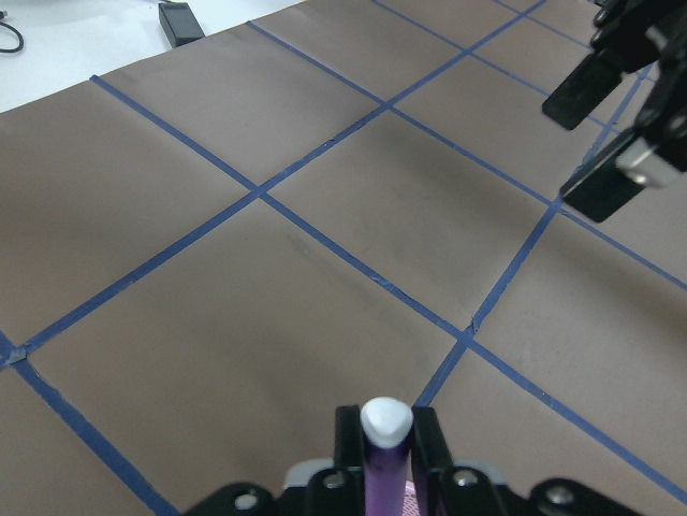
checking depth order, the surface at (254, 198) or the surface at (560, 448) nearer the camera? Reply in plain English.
The surface at (560, 448) is the nearer one.
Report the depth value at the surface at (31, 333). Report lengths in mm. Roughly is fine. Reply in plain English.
About 350 mm from the camera.
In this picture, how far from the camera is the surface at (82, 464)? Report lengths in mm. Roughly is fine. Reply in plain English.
306 mm, roughly.
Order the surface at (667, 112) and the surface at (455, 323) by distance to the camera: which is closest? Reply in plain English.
The surface at (667, 112) is closest.
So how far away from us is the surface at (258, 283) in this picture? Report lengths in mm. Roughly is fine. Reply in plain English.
Looks like 417 mm.
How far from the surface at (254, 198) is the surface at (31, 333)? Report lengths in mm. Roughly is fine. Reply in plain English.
It comes to 216 mm.
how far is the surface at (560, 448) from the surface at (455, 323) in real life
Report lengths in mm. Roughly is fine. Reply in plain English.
Close to 126 mm.
